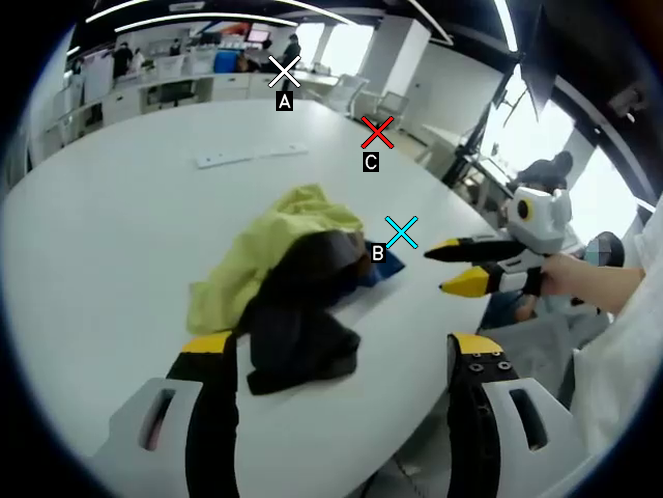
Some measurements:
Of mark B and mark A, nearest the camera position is mark B.
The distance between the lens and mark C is 11.7 feet.
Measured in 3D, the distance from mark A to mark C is 6.9 feet.
